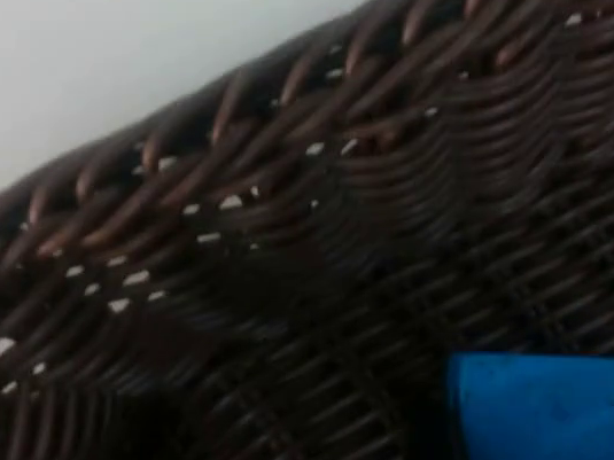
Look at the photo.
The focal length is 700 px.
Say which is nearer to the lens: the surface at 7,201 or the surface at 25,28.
The surface at 7,201.
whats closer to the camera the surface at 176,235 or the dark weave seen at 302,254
The surface at 176,235.
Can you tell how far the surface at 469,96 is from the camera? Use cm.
About 12.8 centimeters.
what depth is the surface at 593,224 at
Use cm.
About 16.4 centimeters.
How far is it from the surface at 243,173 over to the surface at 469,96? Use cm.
About 4.4 centimeters.
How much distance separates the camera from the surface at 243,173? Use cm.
About 11.7 centimeters.
